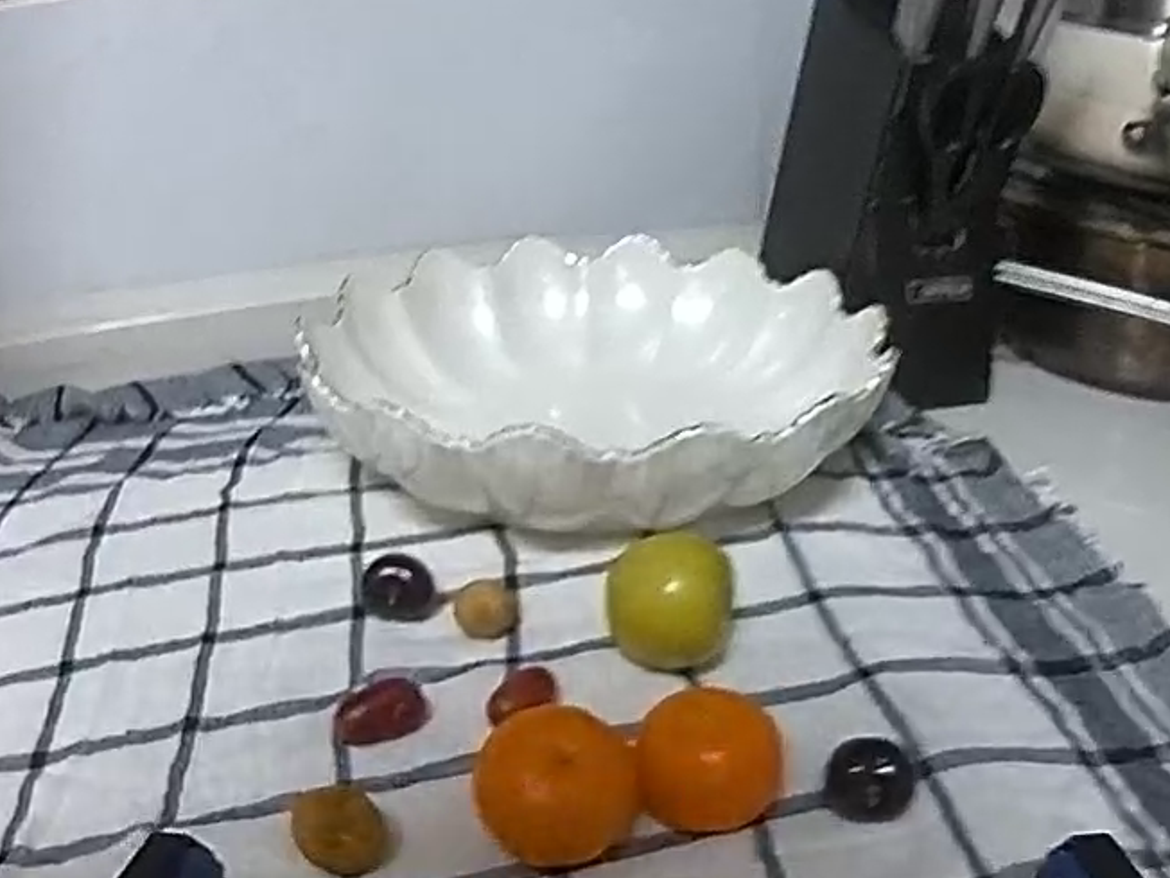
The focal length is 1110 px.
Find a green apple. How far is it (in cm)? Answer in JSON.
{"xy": [666, 597], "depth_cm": 37.5}
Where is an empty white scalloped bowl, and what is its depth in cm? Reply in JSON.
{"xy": [594, 383], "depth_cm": 60.5}
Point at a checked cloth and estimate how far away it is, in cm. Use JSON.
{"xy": [253, 654], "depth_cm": 39.7}
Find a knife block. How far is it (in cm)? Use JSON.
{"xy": [910, 227], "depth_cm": 56.3}
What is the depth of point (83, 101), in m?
0.552
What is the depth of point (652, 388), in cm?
60.0
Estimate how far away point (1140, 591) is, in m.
0.426
